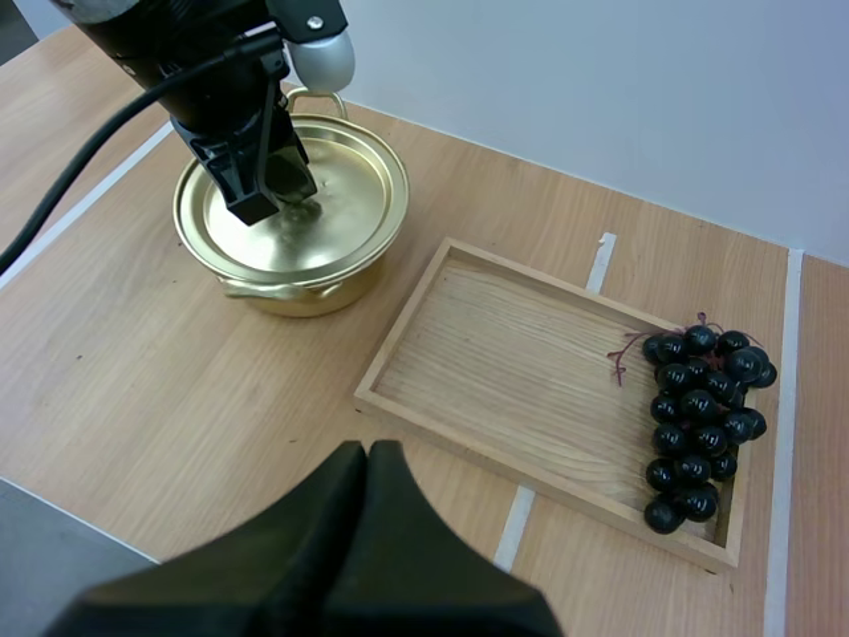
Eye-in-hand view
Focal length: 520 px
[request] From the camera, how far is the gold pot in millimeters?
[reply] 353 millimetres
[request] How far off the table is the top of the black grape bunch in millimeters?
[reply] 65 millimetres
